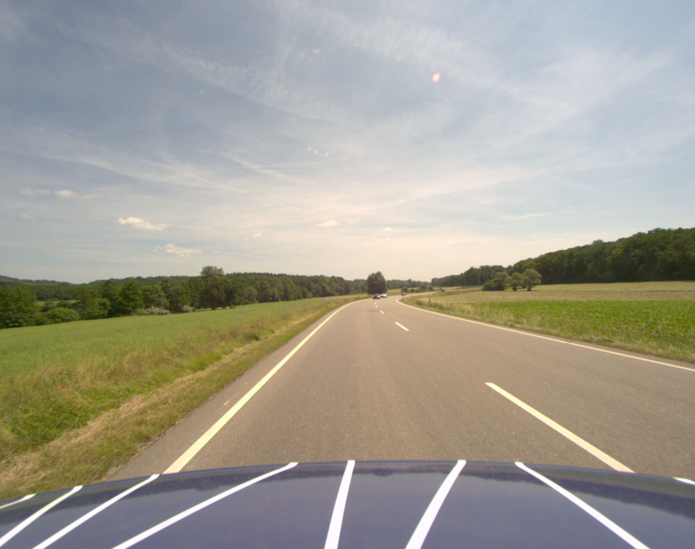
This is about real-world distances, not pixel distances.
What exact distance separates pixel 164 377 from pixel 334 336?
6534 millimetres

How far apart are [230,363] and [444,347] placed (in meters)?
6.13

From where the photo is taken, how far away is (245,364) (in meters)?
7.96

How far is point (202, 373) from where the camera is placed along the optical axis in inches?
337

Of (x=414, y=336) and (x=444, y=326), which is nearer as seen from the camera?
(x=414, y=336)

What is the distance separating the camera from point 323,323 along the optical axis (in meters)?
17.9

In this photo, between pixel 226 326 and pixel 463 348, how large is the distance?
16.0m

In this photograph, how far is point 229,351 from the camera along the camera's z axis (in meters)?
11.4

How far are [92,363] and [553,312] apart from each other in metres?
34.9

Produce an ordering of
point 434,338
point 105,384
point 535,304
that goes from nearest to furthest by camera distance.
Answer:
point 105,384, point 434,338, point 535,304

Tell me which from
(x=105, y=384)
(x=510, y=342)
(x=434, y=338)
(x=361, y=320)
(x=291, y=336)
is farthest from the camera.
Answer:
(x=361, y=320)

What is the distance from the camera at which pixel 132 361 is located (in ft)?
33.1

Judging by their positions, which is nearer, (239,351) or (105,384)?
(105,384)

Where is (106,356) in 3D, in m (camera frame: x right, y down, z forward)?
(-8.55, 2.91, 11.51)

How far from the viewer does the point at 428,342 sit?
10.7m

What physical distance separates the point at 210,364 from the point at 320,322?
32.1 feet

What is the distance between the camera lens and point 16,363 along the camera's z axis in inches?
404

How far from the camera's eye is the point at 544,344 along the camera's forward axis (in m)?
9.94

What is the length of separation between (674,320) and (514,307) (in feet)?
61.0

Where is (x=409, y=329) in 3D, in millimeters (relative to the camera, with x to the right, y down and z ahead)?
(2836, 2510, 14863)

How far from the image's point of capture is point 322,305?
42095mm

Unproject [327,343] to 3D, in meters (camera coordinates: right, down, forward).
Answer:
(-0.67, 2.32, 10.78)

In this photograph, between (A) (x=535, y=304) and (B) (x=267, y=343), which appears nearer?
(B) (x=267, y=343)
